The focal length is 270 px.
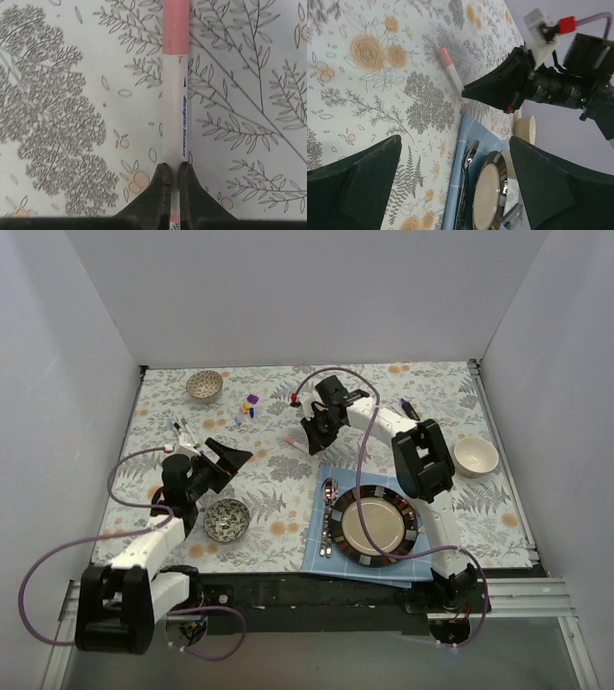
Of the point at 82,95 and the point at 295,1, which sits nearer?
the point at 295,1

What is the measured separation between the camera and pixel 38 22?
155 millimetres

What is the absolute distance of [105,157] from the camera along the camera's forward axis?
6.51 inches

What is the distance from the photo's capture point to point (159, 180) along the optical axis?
11.2 cm

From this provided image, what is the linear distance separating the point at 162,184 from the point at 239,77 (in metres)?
0.066

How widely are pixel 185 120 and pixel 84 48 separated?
0.216 feet

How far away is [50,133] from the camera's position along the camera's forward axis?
17.1cm

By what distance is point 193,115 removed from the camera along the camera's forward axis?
145 millimetres

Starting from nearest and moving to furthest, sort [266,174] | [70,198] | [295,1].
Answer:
1. [295,1]
2. [266,174]
3. [70,198]

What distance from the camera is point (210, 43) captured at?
134 millimetres

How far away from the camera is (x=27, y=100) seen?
16.9 cm

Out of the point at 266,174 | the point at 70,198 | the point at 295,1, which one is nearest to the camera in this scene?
the point at 295,1

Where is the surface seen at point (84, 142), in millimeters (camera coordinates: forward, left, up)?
(166, 41, -17)

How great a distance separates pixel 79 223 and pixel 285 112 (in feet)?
0.407

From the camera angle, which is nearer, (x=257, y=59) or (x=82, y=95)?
(x=257, y=59)

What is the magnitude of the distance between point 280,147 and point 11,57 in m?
0.157

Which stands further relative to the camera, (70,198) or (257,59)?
(70,198)

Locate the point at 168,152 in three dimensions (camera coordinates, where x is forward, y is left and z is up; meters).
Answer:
(0.145, -0.008, -0.020)

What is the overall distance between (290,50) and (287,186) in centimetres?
7.2

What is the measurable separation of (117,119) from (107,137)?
0.044 feet

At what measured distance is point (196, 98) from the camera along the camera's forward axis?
14.2cm

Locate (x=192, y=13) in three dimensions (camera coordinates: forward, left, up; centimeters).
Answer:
(13.3, -1.9, 4.9)

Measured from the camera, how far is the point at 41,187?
7.25 inches
